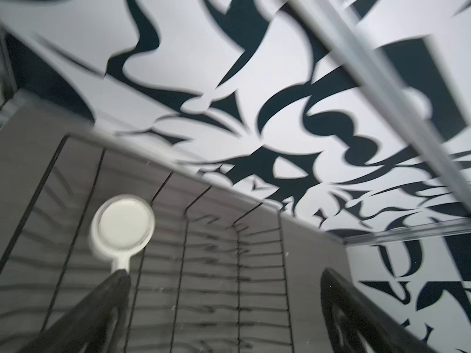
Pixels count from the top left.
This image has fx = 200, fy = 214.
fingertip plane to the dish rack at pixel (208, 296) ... 19.8cm
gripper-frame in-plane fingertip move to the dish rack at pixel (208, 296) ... left by 2.6cm and down by 32.5cm
